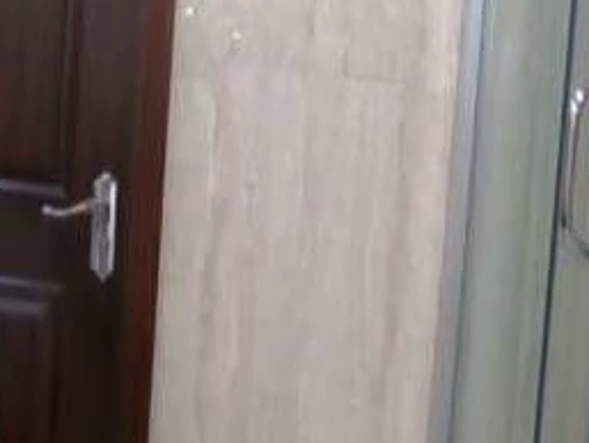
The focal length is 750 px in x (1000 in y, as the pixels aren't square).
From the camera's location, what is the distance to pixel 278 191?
1370mm

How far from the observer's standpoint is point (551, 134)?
107.2 centimetres

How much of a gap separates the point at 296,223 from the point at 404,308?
232 millimetres

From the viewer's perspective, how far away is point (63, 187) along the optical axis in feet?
4.69

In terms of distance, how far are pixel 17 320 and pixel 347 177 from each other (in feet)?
2.18

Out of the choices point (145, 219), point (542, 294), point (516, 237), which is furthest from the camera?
point (145, 219)

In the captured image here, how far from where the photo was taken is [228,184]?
1.36m

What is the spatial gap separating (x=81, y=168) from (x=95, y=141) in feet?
0.16

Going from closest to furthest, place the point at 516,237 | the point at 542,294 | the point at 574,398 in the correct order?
the point at 574,398 → the point at 542,294 → the point at 516,237

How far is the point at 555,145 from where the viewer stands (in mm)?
1065

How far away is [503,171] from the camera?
137.3 centimetres

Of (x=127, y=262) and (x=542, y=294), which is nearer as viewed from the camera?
(x=542, y=294)

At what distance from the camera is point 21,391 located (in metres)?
1.43

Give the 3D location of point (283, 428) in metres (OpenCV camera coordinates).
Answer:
(-0.023, 0.284, 1.375)

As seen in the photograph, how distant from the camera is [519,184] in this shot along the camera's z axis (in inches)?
46.09

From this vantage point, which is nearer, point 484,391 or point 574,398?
point 574,398

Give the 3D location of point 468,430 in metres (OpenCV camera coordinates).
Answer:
(0.317, 0.287, 1.383)

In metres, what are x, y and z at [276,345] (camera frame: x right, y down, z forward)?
(-0.035, 0.169, 1.373)

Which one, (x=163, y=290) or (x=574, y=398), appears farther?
(x=163, y=290)

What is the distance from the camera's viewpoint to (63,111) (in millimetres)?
1428

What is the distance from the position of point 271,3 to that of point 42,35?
444 millimetres

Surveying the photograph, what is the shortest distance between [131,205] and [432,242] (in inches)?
21.62

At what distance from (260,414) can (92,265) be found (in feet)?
1.28
